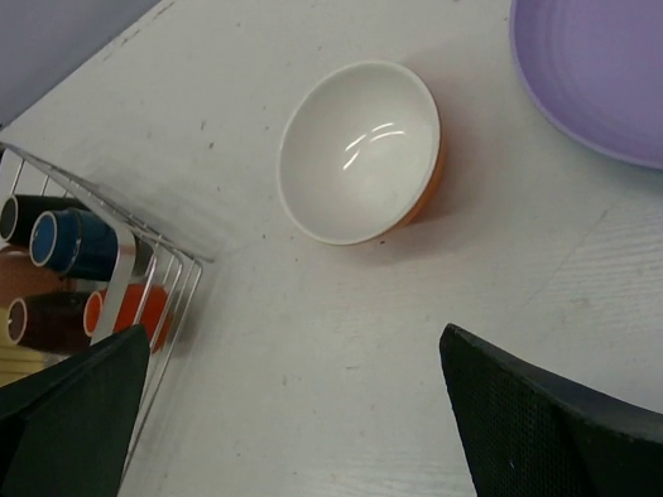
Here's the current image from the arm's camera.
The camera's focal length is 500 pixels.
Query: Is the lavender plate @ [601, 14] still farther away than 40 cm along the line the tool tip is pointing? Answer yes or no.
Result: no
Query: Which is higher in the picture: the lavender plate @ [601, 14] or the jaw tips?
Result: the lavender plate @ [601, 14]
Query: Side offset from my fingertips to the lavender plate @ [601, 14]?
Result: right: 6.5 in
